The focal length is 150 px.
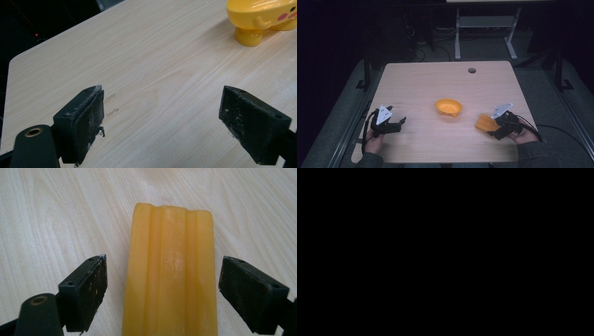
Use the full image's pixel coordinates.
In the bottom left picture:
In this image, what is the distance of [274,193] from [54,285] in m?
0.27

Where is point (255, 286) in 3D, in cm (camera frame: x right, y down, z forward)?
(4.8, 1.5, 6.8)

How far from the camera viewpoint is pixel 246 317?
73mm

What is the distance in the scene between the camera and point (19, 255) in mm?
139

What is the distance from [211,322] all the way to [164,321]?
0.119ft

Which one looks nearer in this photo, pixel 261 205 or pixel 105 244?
pixel 105 244

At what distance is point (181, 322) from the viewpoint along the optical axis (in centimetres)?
11.1

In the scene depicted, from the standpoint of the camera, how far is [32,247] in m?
0.14

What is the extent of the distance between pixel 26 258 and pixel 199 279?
0.15 metres

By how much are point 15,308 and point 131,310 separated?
4.07 inches

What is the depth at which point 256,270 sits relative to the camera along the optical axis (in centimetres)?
7.4

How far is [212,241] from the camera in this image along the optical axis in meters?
0.13

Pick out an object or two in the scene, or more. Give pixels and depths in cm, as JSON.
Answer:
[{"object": "block", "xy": [172, 273], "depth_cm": 11.9}]

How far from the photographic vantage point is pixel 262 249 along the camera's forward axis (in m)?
0.17

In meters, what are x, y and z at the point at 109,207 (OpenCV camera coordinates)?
(-0.040, -0.047, 0.158)

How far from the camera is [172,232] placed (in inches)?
5.00

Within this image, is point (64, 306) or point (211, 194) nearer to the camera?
point (64, 306)

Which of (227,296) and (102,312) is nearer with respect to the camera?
(227,296)
